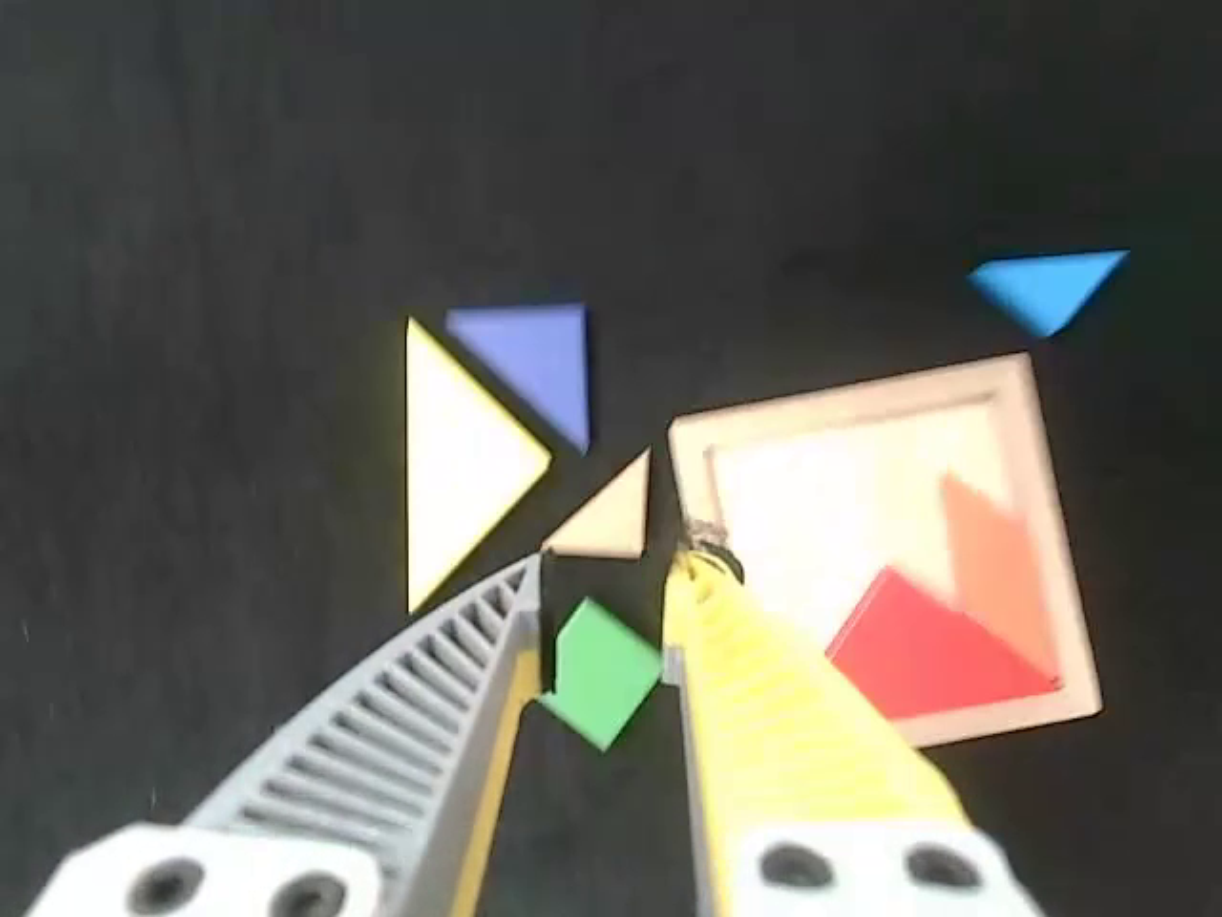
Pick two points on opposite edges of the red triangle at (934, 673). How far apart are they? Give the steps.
Real size ≈ 4.0 cm
Edge pixels: (901, 719), (974, 619)
Apparent size = √((974 - 901)² + (719 - 619)²) = 124 px
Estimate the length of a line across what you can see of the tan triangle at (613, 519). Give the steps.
Real size ≈ 2.5 cm
Edge pixels: (593, 497), (643, 553)
Apparent size = √((643 - 593)² + (553 - 497)²) = 75 px
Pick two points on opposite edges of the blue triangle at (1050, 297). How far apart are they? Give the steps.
Real size ≈ 2.6 cm
Edge pixels: (1047, 257), (1053, 335)
Apparent size = √((1053 - 1047)² + (335 - 257)²) = 78 px
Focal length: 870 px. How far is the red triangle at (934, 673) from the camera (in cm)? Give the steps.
Depth = focal length × real size / apparent size = 870 × 4.0 / 124 = 28.1 cm
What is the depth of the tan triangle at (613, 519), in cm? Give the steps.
Depth = focal length × real size / apparent size = 870 × 2.5 / 75 = 29.0 cm
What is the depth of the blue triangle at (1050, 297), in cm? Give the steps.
Depth = focal length × real size / apparent size = 870 × 2.6 / 78 = 29.0 cm
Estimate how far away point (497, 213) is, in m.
0.31
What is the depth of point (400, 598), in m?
0.30
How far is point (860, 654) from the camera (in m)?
0.29
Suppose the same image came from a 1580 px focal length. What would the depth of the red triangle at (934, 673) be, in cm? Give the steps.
Depth = focal length × real size / apparent size = 1580 × 4.0 / 124 = 51.0 cm
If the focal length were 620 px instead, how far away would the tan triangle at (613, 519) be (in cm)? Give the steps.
Depth = focal length × real size / apparent size = 620 × 2.5 / 75 = 20.7 cm
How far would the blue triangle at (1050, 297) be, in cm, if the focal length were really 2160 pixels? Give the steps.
Depth = focal length × real size / apparent size = 2160 × 2.6 / 78 = 72.0 cm
